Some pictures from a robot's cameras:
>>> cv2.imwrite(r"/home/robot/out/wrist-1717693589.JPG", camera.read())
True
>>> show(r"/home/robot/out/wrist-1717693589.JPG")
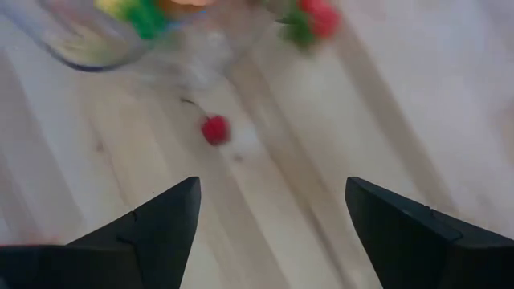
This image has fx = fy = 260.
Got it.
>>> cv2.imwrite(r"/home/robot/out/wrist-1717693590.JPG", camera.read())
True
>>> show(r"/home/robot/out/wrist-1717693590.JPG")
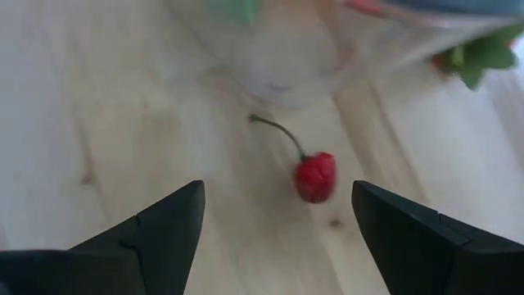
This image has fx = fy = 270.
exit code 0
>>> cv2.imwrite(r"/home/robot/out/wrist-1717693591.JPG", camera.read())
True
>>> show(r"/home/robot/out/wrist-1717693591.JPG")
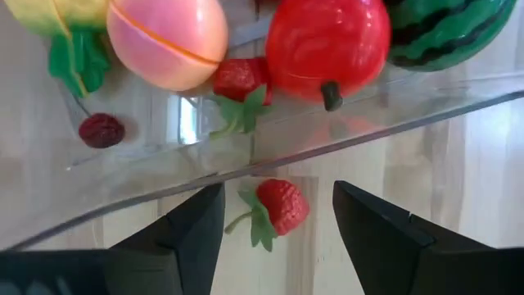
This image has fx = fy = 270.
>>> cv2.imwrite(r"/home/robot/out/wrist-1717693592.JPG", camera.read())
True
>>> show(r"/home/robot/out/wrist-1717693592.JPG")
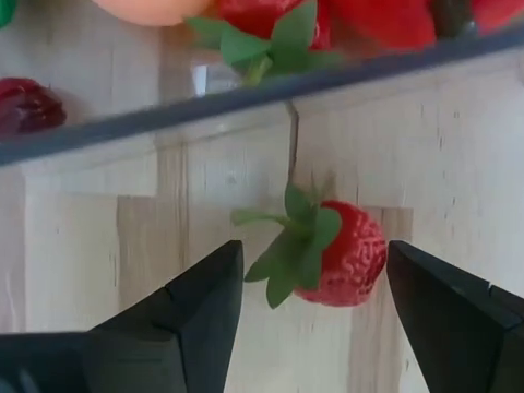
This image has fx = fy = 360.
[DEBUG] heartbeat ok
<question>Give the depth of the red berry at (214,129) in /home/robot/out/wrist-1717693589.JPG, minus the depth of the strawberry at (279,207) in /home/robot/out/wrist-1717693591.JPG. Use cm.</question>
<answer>5.0</answer>
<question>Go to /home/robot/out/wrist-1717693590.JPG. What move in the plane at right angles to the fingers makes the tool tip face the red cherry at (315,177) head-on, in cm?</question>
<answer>right: 1.3; up: 0.2</answer>
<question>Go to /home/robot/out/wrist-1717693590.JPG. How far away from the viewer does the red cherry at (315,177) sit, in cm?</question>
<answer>11.7</answer>
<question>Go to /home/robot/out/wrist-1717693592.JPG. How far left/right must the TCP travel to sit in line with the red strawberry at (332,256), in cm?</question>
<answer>right: 0.1</answer>
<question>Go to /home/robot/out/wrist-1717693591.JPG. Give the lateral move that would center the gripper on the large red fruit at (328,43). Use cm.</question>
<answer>right: 1.7</answer>
